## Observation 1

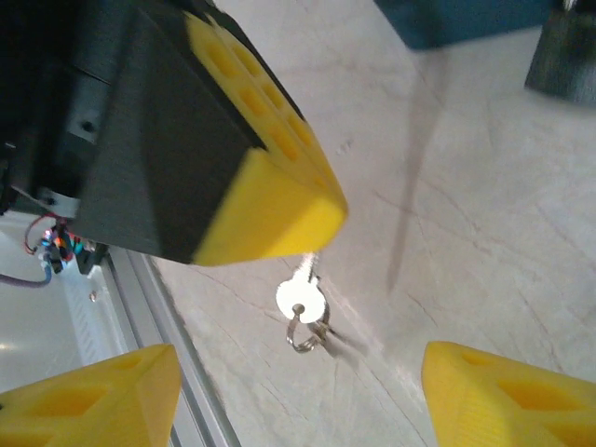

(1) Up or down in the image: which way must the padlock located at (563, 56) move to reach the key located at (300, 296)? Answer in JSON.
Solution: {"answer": "down"}
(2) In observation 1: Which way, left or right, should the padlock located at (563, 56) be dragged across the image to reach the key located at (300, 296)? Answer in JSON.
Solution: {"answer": "left"}
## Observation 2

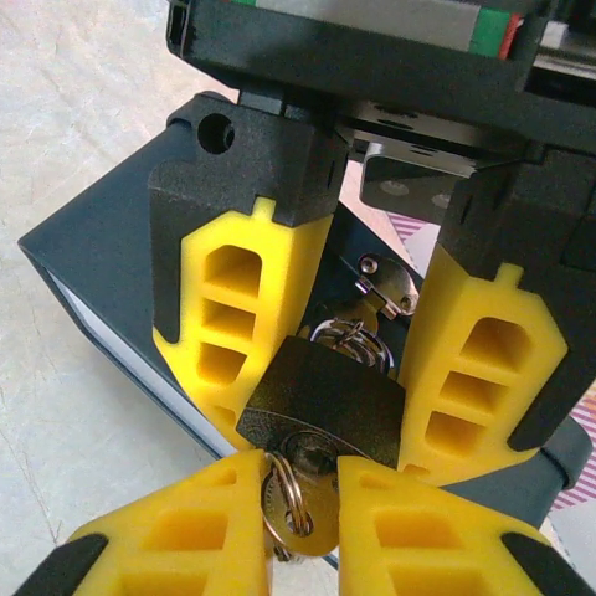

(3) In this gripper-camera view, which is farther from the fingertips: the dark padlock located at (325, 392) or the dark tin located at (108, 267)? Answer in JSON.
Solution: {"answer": "dark tin"}
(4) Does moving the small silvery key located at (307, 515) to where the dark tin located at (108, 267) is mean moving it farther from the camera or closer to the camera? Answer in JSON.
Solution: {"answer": "farther"}
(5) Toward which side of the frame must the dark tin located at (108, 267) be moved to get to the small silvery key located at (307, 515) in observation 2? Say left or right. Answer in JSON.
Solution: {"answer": "right"}
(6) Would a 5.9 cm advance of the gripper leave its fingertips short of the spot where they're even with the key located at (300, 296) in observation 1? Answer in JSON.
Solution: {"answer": false}
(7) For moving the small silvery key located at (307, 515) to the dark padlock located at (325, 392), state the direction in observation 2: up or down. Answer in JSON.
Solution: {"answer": "up"}
